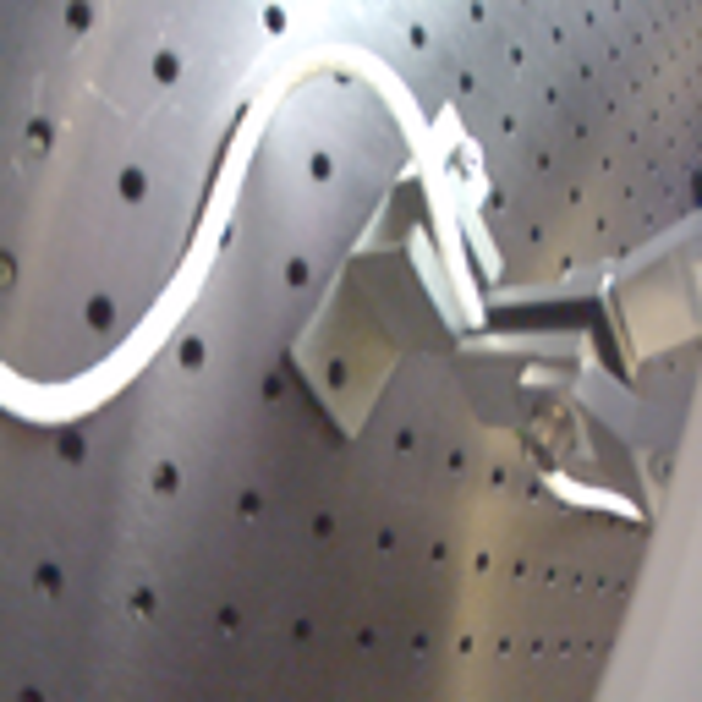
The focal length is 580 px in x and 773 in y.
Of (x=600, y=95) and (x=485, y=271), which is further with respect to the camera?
(x=600, y=95)

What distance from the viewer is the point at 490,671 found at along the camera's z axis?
8.51 inches

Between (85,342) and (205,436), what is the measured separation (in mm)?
36

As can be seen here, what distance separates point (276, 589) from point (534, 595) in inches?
5.01

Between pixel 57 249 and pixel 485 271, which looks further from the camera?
pixel 485 271

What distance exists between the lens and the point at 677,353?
318 millimetres

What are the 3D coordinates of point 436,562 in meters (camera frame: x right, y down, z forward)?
(0.028, 0.054, 0.195)

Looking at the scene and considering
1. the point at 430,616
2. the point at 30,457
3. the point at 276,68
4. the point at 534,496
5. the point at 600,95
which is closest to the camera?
the point at 30,457

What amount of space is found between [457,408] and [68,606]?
13.3 cm

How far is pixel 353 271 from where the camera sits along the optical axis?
164 millimetres

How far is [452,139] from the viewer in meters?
0.188

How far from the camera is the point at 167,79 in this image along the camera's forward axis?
5.49 inches

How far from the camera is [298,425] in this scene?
16.0 cm

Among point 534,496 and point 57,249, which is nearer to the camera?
point 57,249

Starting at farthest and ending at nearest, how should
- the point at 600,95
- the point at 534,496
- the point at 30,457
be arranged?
the point at 600,95 > the point at 534,496 > the point at 30,457

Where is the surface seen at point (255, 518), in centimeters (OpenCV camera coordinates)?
(-2.7, 3.3, 15.2)

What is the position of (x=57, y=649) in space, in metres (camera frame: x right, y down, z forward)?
(-0.072, 0.053, 0.120)

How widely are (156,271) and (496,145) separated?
0.434 feet

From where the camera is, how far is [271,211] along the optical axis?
153mm

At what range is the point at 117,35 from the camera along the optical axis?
0.125 metres

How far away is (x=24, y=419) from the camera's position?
115 millimetres

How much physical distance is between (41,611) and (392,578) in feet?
0.355

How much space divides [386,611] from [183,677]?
2.74 inches
